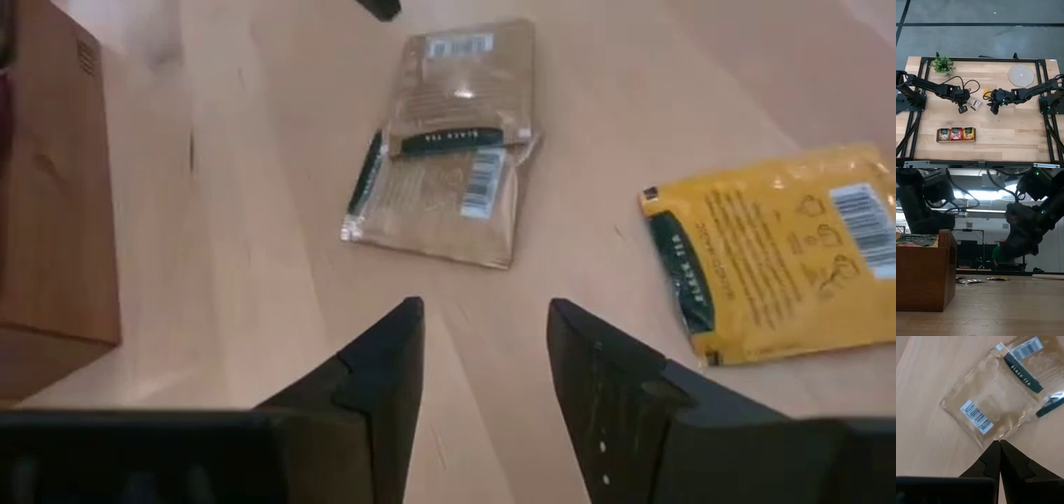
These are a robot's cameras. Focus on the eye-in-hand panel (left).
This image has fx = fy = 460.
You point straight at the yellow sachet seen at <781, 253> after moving 96 millimeters to the right and 5 millimeters up.
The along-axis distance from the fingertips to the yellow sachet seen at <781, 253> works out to 38 millimeters.
